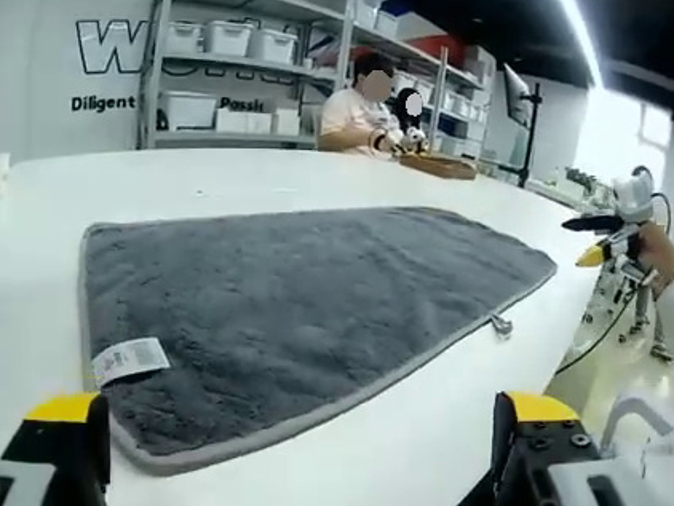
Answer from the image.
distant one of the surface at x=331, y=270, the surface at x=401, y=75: the surface at x=401, y=75
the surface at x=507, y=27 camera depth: 3.519 m
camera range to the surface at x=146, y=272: 0.284 m
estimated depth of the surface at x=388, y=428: 0.193 m
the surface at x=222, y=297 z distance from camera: 0.282 m
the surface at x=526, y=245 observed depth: 0.635 m
